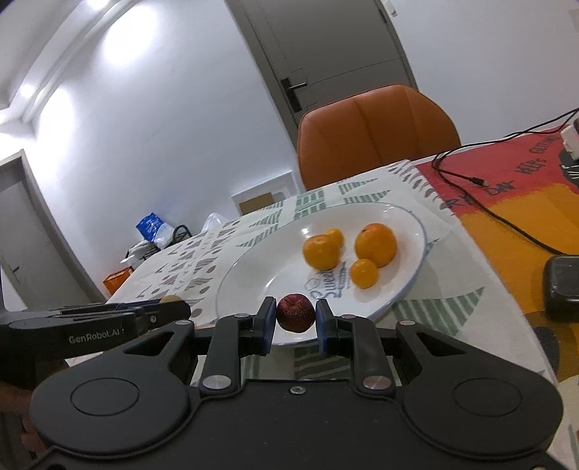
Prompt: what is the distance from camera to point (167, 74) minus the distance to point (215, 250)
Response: 40.9 inches

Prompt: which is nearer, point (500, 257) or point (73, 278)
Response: point (500, 257)

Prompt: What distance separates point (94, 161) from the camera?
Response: 71.5 inches

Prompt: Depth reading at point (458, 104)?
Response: 38.9 inches

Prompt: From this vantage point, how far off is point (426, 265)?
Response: 8.7 inches

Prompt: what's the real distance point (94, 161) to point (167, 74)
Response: 38.9 inches

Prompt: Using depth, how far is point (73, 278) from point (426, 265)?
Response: 119.9 inches

